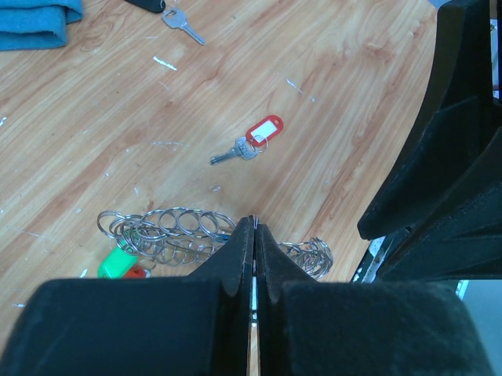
Operator: Is the red-tagged key at [271, 125]'s width under 0.04 m? Yes or no?
Robot: yes
